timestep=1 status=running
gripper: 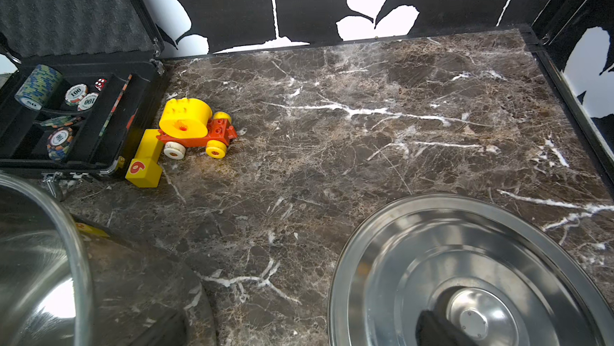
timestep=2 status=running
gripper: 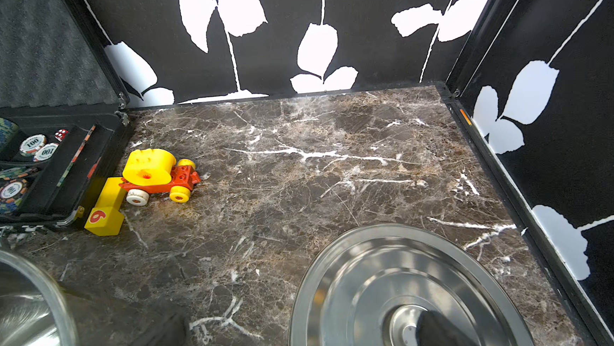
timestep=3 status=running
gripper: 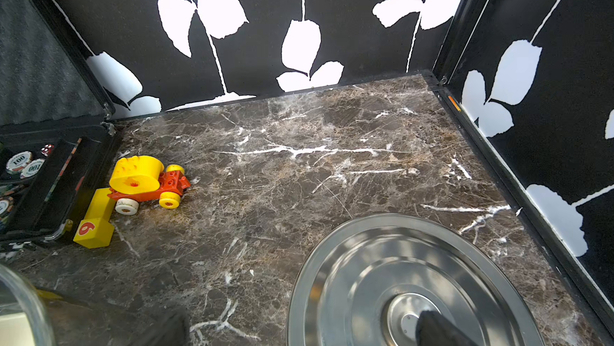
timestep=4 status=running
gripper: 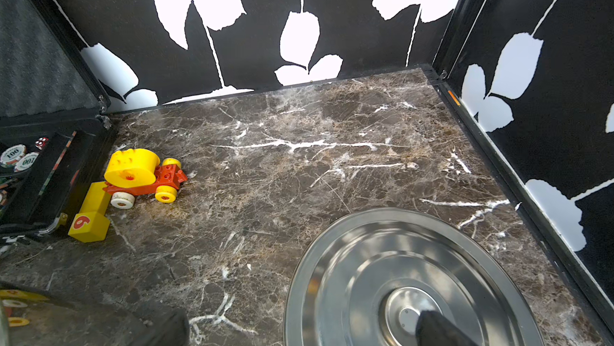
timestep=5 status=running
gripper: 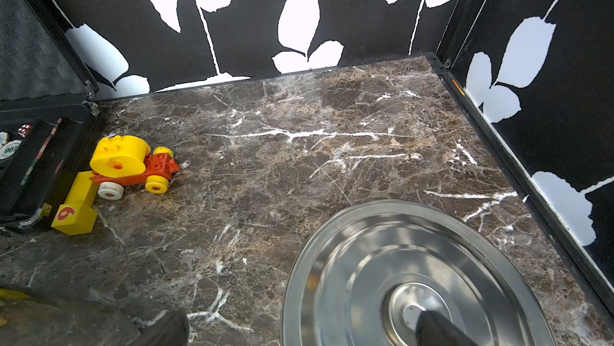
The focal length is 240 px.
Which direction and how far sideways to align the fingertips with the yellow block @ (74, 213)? That's 285 millimetres to the left.
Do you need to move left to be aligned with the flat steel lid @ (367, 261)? no
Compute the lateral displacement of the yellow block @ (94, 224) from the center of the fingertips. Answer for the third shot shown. 283 millimetres to the left, approximately.
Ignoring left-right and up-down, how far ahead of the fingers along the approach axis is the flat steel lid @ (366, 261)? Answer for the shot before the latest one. 154 millimetres in the pointing direction.
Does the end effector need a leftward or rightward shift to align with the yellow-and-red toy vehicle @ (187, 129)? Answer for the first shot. Left.
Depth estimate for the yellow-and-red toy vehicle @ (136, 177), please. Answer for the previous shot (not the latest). Maybe 325 millimetres.
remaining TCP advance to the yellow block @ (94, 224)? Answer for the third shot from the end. It's 203 millimetres.
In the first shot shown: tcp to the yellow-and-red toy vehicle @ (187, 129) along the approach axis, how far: Estimated 251 millimetres.
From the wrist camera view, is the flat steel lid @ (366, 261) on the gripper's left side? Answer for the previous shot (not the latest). no
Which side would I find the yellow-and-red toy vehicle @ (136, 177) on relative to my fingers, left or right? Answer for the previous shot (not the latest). Left!
